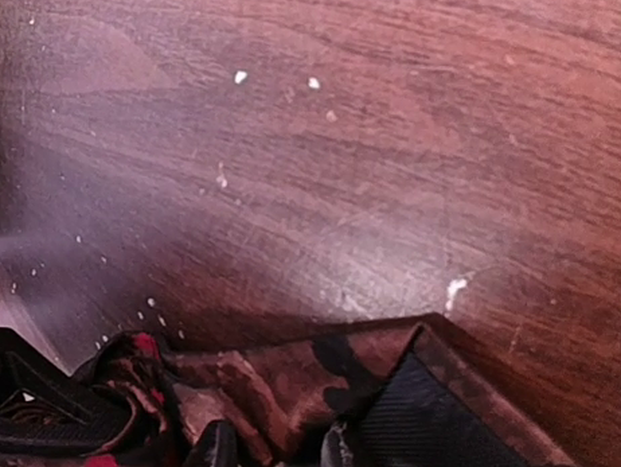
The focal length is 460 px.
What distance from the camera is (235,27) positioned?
3.93 inches

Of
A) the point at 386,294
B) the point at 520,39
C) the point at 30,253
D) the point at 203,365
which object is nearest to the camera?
the point at 520,39

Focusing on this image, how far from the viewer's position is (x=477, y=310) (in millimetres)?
77

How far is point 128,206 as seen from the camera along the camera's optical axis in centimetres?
14.0

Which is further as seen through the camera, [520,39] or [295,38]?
[295,38]

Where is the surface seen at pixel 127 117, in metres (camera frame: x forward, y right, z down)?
(0.133, -0.058, -0.036)

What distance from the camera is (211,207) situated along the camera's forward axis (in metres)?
0.115

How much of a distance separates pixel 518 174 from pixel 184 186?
85mm

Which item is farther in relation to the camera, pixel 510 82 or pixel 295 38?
pixel 295 38

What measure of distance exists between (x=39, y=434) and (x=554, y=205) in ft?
0.463

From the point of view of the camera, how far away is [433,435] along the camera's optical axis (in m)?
0.081

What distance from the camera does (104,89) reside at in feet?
0.462

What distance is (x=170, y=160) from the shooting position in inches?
4.82

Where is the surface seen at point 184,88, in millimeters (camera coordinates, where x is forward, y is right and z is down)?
(114, -33, -39)

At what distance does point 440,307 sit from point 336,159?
3.5 centimetres

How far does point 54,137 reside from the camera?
0.563 feet

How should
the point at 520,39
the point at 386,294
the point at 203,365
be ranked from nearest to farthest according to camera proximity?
the point at 520,39 < the point at 386,294 < the point at 203,365

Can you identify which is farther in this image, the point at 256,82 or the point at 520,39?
the point at 256,82

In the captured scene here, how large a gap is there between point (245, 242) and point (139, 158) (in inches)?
1.98

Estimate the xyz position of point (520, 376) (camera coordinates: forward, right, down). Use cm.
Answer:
(7.3, 3.8, 2.6)

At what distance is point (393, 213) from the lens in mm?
84

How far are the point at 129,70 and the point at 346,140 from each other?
0.083 meters

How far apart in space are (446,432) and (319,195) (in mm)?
54
